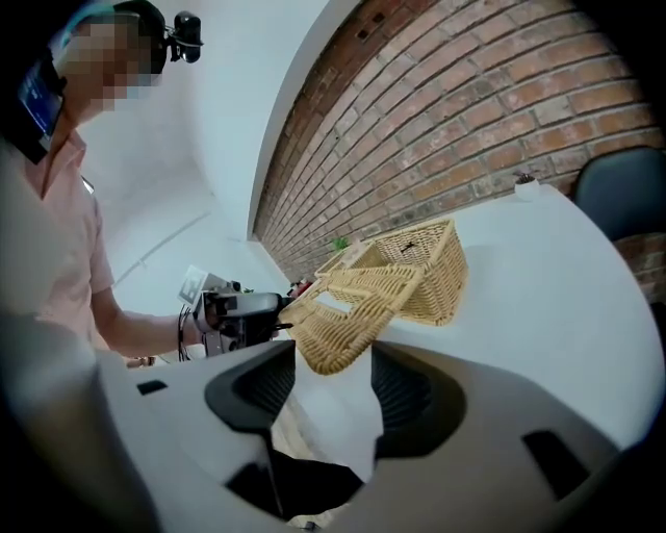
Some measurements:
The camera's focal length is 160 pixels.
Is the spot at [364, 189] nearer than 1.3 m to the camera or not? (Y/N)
Y
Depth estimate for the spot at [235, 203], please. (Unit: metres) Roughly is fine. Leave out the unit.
1.4
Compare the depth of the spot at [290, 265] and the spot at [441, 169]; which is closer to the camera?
spot at [441, 169]
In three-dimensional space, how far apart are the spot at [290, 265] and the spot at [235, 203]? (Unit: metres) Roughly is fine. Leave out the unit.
0.9
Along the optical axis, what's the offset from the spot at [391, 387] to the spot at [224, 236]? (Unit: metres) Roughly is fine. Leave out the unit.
1.9
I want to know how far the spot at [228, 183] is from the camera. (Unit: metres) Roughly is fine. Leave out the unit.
1.2
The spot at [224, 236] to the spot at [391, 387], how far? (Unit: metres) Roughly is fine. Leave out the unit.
2.5
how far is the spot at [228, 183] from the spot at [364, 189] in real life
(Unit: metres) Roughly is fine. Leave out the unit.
1.3
